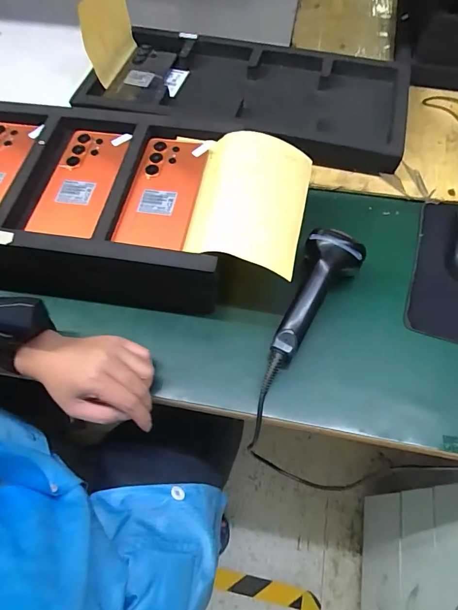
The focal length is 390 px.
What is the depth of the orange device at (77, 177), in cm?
47.0
